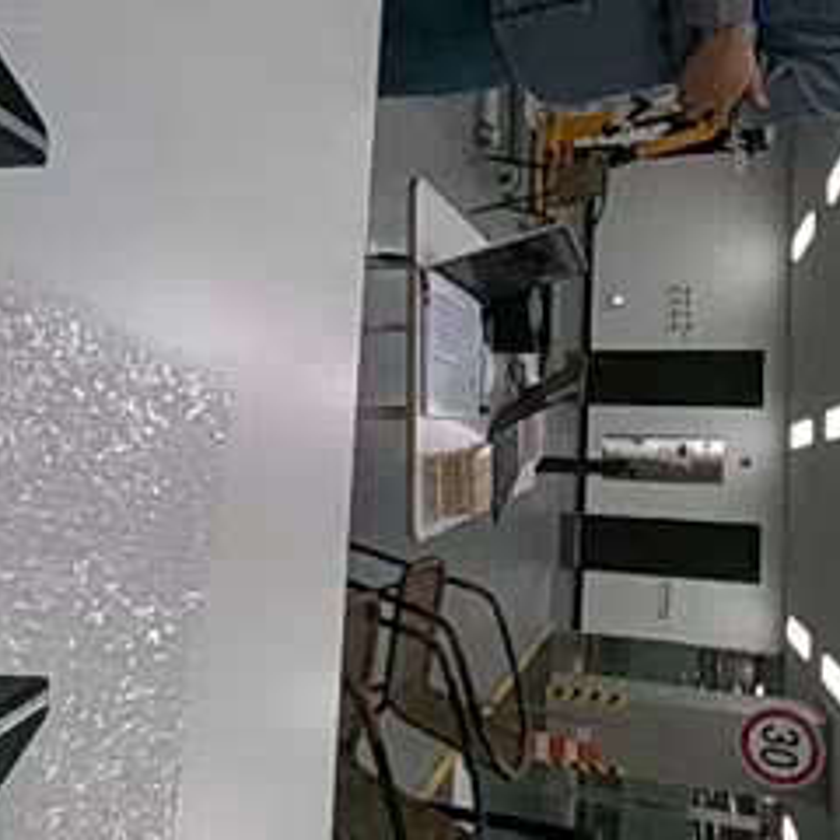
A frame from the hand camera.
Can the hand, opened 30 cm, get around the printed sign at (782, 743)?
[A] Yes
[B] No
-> [B]
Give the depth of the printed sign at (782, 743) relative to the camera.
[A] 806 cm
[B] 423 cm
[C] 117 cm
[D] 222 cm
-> [B]
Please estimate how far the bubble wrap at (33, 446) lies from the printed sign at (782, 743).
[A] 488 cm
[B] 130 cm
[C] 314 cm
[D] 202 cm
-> [A]
